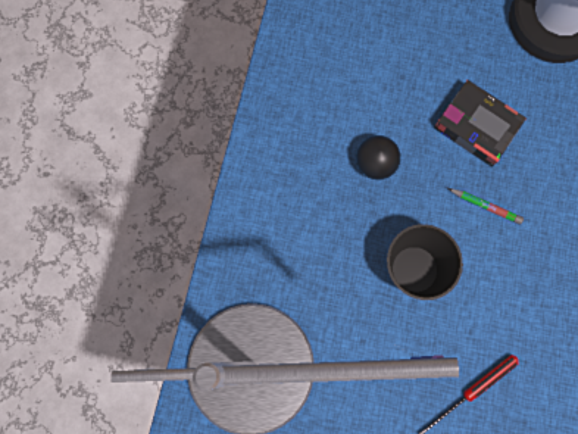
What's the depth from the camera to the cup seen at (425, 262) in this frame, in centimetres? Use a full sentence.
From the viewpoint of this photo, the cup seen at (425, 262) is 89.0 cm away.
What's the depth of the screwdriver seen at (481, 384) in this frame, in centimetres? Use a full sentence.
From the viewpoint of this photo, the screwdriver seen at (481, 384) is 85.0 cm away.
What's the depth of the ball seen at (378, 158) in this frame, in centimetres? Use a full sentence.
From the viewpoint of this photo, the ball seen at (378, 158) is 86.3 cm away.
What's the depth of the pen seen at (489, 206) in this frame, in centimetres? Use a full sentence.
From the viewpoint of this photo, the pen seen at (489, 206) is 89.6 cm away.
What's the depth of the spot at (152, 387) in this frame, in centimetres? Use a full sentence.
From the viewpoint of this photo, the spot at (152, 387) is 166.3 cm away.
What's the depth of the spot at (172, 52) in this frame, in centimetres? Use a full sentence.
From the viewpoint of this photo, the spot at (172, 52) is 182.2 cm away.
